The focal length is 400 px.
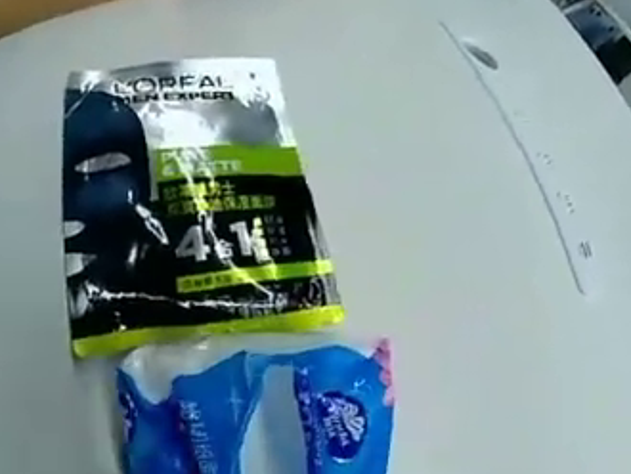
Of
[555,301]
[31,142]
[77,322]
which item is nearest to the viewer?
[77,322]

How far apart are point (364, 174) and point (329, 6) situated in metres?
0.17

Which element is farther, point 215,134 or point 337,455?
point 215,134

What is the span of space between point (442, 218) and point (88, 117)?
7.98 inches

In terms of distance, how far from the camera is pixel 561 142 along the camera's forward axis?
365mm

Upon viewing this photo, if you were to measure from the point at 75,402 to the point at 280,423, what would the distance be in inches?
3.45

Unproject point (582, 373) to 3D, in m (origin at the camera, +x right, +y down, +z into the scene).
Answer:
(0.205, 0.088, 0.244)

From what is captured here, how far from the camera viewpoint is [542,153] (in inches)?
13.04

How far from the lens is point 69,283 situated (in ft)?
0.47

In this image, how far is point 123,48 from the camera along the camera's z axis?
0.21 meters

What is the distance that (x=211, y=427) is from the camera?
9.7 centimetres

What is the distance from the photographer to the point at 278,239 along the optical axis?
7.28 inches

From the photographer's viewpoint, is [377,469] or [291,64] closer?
[377,469]

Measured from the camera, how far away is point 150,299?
15.1 centimetres

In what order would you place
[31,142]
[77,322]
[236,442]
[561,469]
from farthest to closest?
[561,469] > [31,142] > [77,322] > [236,442]

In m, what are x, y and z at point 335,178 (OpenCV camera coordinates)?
(0.011, -0.031, 0.216)

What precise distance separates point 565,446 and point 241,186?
0.863 ft

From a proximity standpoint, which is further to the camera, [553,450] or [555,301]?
[555,301]

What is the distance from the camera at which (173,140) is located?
18.4 cm

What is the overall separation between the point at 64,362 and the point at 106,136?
108 mm

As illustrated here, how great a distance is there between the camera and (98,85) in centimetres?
18.6

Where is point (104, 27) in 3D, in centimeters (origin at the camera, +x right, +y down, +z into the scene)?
(-12.6, -14.4, 21.1)

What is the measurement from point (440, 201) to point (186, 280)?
0.16m
